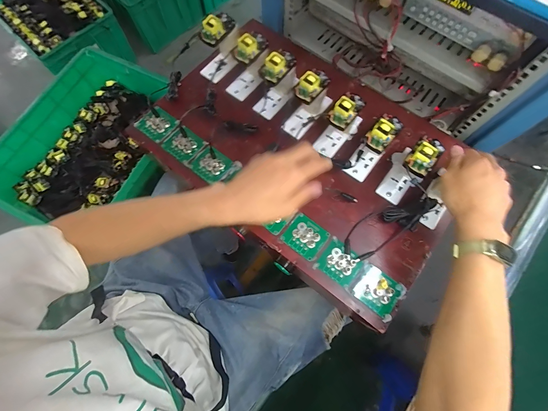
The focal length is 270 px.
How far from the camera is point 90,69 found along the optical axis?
886 mm

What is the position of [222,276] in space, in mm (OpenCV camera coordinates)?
(-192, 263, 1013)

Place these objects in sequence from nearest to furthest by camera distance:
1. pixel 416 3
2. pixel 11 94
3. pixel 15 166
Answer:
pixel 416 3 → pixel 15 166 → pixel 11 94

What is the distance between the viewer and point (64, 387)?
0.247 m

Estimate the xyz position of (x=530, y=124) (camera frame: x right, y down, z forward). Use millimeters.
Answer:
(443, -140, 469)

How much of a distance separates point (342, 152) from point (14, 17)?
5.708ft

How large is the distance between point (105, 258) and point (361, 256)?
1.286ft

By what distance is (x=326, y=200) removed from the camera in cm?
50.5

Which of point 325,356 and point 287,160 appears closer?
point 287,160

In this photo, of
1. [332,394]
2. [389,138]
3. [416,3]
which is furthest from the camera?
[332,394]

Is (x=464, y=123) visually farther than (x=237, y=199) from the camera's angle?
Yes

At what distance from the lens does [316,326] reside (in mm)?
621

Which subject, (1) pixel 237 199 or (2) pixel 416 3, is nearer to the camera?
(1) pixel 237 199

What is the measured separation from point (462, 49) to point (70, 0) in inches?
64.71

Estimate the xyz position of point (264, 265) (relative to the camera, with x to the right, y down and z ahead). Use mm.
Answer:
(-39, 262, 1186)

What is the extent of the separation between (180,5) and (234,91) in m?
1.301

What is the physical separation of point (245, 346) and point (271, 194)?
0.387 metres

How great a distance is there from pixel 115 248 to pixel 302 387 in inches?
40.90

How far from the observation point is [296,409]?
1051 millimetres

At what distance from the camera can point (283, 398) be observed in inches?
42.69

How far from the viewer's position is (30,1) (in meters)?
1.248

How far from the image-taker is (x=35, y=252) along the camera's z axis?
0.977 feet

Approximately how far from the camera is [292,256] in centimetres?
47.1
